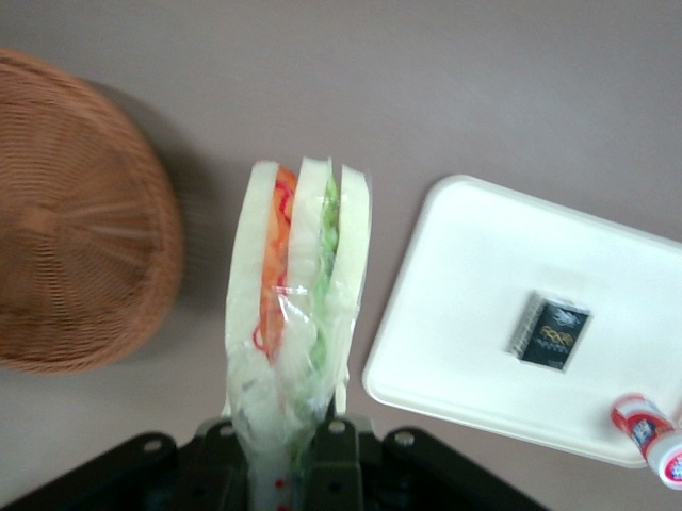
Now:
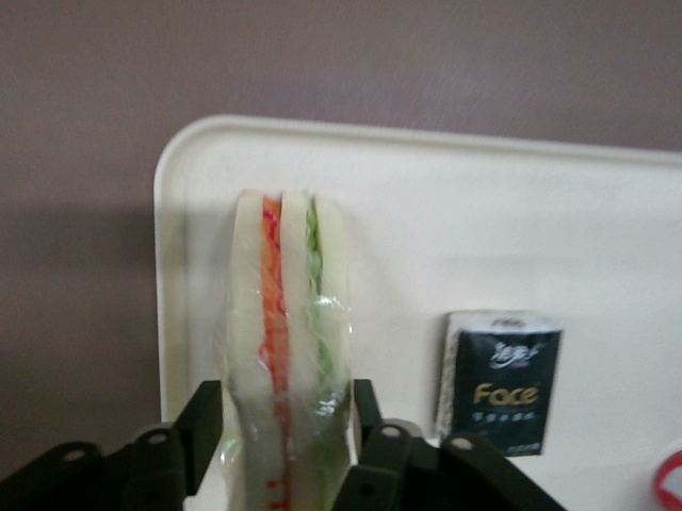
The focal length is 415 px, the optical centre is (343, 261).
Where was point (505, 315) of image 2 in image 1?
[564, 298]
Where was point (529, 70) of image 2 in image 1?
[615, 181]
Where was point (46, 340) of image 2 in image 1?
hidden
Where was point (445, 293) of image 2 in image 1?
[539, 279]
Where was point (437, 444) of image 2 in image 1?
[509, 353]
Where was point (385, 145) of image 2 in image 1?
[534, 201]
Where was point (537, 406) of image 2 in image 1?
[568, 344]
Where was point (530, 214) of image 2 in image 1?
[593, 251]
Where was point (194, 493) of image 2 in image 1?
on the gripper
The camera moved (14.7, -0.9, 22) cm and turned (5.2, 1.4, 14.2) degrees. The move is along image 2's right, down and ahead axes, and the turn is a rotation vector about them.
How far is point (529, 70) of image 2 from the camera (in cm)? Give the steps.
In image 1: (615, 181)
Lens distortion: small
Without the rotation = (615, 181) rotated by (-5.2, -1.4, -14.2) degrees = (573, 160)
Shift in y = 160 - 70 = 90 px
Pixels from centre = 160 - 261 = -101 px
Depth = (focal length * move down - pixels from centre * move ahead) / shift = (415 * (-0.9) - (-101) * 22) / 90 = (-373.5 - (-2222)) / 90 = 1848.5 / 90 = 20.5 cm
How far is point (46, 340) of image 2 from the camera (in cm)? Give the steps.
In image 1: hidden, so can't triangulate
Depth: about 21.1 cm
